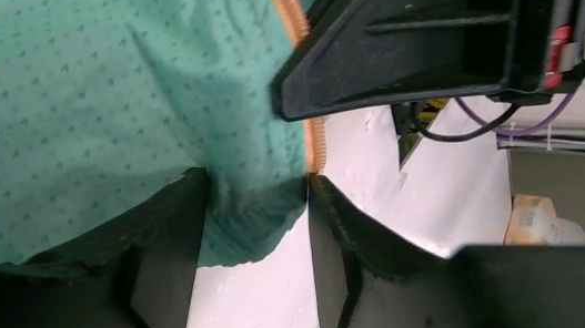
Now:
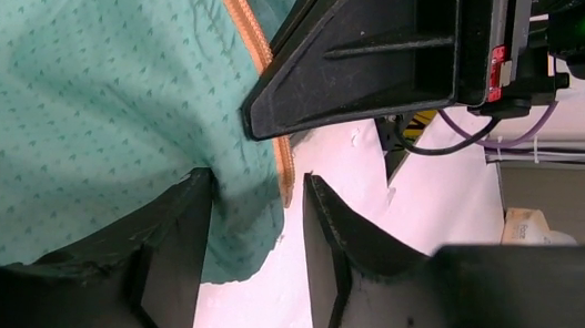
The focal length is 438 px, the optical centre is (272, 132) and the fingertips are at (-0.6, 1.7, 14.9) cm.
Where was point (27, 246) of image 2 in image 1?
[25, 233]
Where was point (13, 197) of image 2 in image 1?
[12, 180]
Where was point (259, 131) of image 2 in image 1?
[290, 110]
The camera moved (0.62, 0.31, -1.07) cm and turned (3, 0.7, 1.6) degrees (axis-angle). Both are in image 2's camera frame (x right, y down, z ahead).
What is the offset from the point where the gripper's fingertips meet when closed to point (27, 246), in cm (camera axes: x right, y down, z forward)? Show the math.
Same point in image 1: (25, 233)
Lens distortion: small
Corrected for the turn = (25, 233) rotated by (-3, -0.7, -1.6) degrees = (18, 265)
Shift in y = 265 - 246 = 19 px
Pixels from centre = 265 - 132 = 133 px
Depth = (focal length * move down - pixels from centre * move ahead) / shift = (438 * 0.31 - 133 * (-1.07)) / 19 = (135.78 - (-142.31)) / 19 = 278.09 / 19 = 14.6 cm
Right of the camera = (x - centre x) * depth / focal length = (27 - 272) * 14.6 / 438 = -8.2 cm
Down from the camera = (y - centre y) * depth / focal length = (246 - 132) * 14.6 / 438 = 3.8 cm
Offset = (right, down, depth) - fingertips = (-8.2, 3.8, 14.6) - (-0.6, 1.7, 14.9) = (-7.6, 2.1, -0.3) cm
Would closing now pinch that exact spot? no
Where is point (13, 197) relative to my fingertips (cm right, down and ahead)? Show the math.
Same point in image 1: (12, 180)
Lens distortion: small
Corrected for the turn = (12, 180) rotated by (-3, -0.7, -1.6) degrees = (4, 211)
Shift in y = 211 - 197 = 14 px
Pixels from centre = 211 - 132 = 79 px
Depth = (focal length * move down - pixels from centre * move ahead) / shift = (438 * 0.31 - 79 * (-1.07)) / 14 = (135.78 - (-84.53)) / 14 = 220.31 / 14 = 15.7 cm
Right of the camera = (x - centre x) * depth / focal length = (13 - 272) * 15.7 / 438 = -9.3 cm
Down from the camera = (y - centre y) * depth / focal length = (197 - 132) * 15.7 / 438 = 2.3 cm
Offset = (right, down, depth) - fingertips = (-9.3, 2.3, 15.7) - (-0.6, 1.7, 14.9) = (-8.7, 0.6, 0.8) cm
Would closing now pinch that exact spot? no
